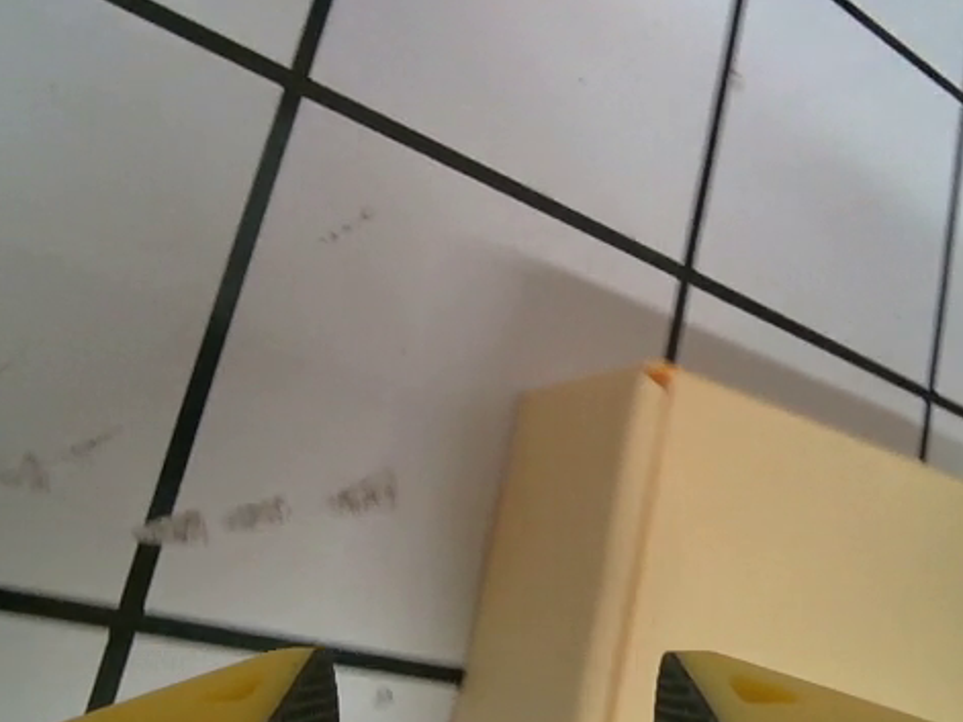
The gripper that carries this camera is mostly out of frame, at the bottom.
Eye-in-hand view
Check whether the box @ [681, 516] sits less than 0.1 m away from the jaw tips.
yes
